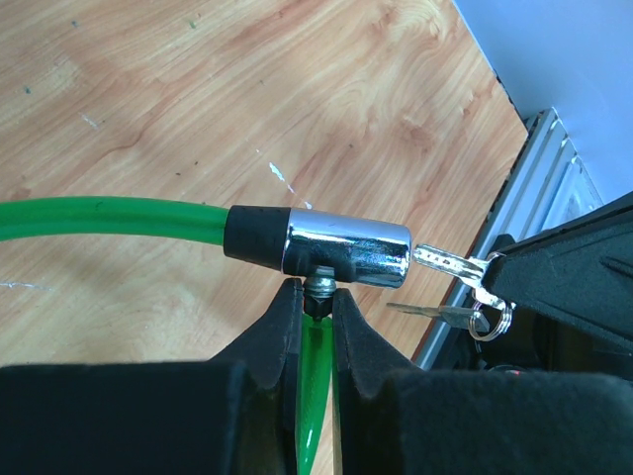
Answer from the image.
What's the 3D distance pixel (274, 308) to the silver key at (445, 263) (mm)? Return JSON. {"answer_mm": 63}
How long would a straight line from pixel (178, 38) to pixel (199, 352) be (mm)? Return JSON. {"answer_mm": 187}
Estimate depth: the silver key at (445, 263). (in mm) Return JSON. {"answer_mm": 144}
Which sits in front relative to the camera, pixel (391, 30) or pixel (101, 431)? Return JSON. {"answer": "pixel (101, 431)"}
